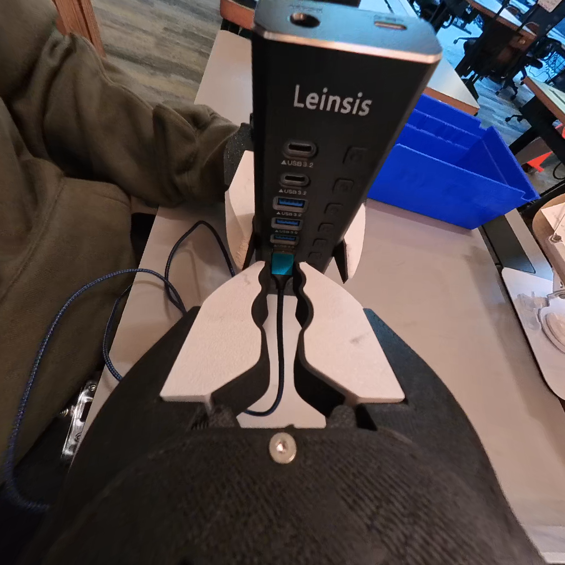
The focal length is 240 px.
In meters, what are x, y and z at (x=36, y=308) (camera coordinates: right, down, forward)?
(-0.178, 0.019, 0.171)

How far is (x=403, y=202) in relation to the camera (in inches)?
16.76

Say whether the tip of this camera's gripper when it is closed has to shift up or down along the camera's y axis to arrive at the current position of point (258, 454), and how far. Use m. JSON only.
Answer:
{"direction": "down", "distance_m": 0.043}

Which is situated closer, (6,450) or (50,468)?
(6,450)

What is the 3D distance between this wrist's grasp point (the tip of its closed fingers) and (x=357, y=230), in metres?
0.055

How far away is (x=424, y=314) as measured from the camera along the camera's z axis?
341mm

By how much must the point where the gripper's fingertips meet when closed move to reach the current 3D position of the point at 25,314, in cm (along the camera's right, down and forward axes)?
(-18.1, 3.0, 2.2)

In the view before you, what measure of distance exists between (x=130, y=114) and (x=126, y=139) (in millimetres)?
23

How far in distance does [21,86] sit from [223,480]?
35.7 centimetres

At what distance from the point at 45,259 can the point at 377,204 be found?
0.444m

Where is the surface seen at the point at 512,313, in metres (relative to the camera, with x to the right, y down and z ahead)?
(0.390, 0.053, 0.401)

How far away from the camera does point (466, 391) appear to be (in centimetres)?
30.3

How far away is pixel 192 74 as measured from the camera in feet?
5.561

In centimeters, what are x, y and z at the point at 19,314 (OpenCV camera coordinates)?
(-18.2, 2.2, 16.4)

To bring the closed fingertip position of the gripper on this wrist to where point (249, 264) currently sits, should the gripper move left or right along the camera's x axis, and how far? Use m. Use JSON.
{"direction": "left", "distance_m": 0.020}

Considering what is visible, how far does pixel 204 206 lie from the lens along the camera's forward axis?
311 mm

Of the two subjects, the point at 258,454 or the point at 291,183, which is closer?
the point at 258,454

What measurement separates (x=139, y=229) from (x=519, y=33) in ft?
12.710

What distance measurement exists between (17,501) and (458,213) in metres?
0.651

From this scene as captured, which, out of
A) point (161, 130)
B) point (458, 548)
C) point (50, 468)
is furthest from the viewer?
point (161, 130)

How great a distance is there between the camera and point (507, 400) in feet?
1.038

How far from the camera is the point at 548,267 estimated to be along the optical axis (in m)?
0.502

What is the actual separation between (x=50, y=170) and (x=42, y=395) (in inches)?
7.64

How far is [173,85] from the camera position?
157.4cm

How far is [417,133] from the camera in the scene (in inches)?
19.68

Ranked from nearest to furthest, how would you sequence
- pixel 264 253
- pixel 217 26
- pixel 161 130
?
pixel 264 253 → pixel 161 130 → pixel 217 26

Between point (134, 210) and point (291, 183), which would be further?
point (134, 210)
